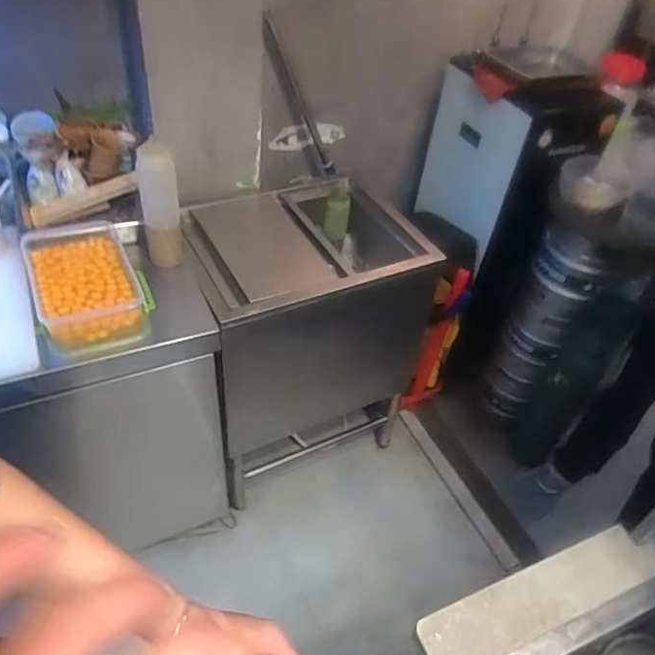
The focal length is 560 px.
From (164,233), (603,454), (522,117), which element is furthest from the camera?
(603,454)

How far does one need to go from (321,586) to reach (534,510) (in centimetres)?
89.2

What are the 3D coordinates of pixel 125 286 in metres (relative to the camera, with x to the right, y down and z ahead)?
(-0.380, -0.076, 1.072)

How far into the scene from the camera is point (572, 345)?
195.8cm

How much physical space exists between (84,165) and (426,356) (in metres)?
1.238

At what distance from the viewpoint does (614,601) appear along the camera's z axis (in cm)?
83.0

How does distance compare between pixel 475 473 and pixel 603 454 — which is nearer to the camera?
pixel 603 454

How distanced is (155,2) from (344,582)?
1641mm

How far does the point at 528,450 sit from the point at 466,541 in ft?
1.673

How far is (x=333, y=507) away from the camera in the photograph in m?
1.941

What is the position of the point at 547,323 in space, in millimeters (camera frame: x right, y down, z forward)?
(787, -13, 1975)

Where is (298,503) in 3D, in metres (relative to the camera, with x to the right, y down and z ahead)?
(-0.101, 0.620, 1.952)

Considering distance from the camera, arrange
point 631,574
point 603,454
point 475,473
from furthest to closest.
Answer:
point 475,473 > point 603,454 > point 631,574

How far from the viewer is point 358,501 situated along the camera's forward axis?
1962 mm

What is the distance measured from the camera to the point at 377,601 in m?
1.647

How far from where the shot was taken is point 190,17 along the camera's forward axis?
134.9cm

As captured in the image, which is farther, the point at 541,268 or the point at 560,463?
the point at 560,463

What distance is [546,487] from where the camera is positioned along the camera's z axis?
2065mm

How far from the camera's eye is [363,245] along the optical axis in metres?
1.868

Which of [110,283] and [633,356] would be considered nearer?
[110,283]

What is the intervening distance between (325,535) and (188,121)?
134.1 centimetres

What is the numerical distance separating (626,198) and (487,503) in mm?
1226

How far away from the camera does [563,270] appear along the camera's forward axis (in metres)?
1.810
